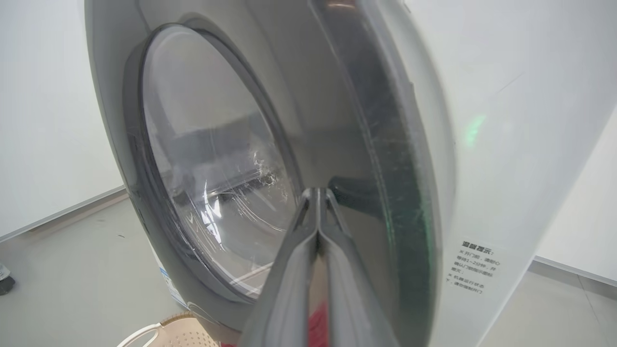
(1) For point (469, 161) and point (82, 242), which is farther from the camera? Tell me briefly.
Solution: It's point (82, 242).
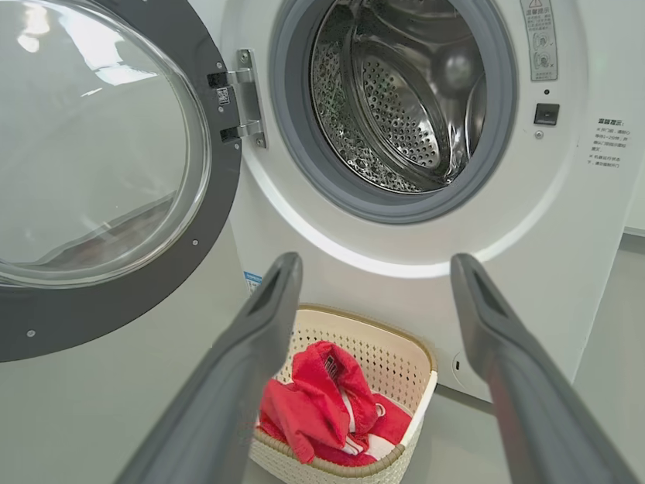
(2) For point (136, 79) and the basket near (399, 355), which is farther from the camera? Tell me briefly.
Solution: It's the basket near (399, 355).
